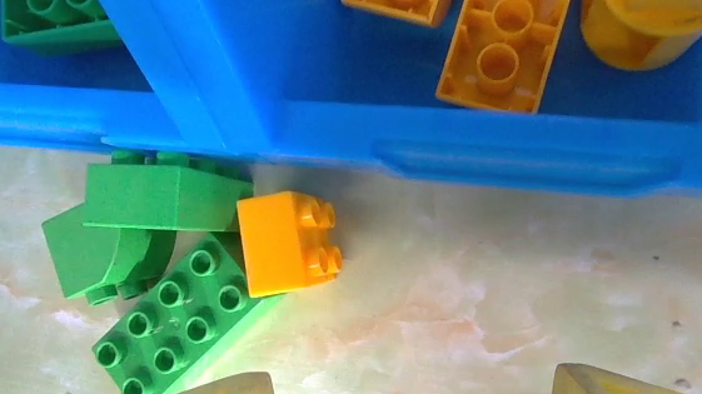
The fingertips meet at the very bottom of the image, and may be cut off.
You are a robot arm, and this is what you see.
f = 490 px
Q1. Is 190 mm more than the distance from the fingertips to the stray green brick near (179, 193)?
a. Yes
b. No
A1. a.

